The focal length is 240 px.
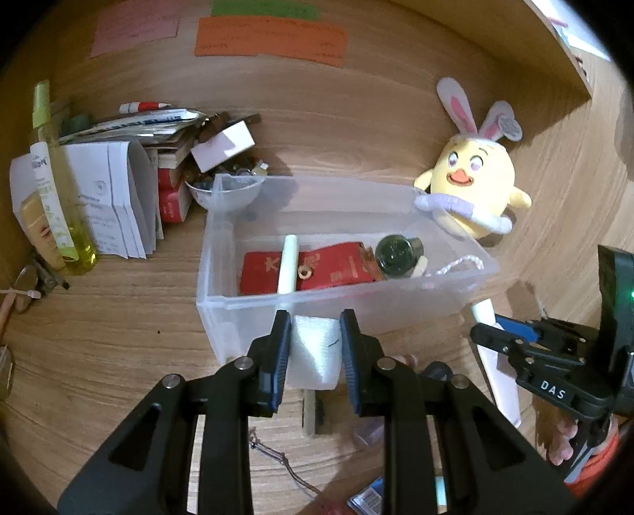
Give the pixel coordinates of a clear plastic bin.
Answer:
(222,301)

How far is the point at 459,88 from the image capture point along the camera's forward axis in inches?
11.16

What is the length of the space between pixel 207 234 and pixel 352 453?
0.181 metres

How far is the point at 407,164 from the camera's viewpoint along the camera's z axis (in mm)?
403

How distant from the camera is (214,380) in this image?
0.066 meters

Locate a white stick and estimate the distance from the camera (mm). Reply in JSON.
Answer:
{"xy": [287, 264], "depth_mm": 222}

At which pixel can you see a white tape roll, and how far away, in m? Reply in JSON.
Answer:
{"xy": [315, 357], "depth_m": 0.108}

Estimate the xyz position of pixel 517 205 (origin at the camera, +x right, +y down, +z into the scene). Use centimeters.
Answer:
(30.7, -7.8, 27.3)

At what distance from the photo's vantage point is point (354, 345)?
0.088m

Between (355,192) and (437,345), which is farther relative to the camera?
(355,192)

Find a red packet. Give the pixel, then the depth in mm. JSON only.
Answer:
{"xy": [337, 266], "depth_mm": 226}

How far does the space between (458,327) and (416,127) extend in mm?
328

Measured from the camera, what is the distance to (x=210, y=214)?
170 mm

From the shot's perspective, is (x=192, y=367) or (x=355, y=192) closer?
(x=192, y=367)

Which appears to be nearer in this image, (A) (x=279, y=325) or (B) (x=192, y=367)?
(A) (x=279, y=325)

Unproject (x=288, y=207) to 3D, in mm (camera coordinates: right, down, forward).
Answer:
(-32, -54, 272)

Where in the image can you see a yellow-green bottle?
(60, 198)

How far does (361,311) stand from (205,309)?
0.334ft

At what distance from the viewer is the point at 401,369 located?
0.234ft

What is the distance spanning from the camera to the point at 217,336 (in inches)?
5.37

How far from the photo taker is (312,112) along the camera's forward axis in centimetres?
31.2
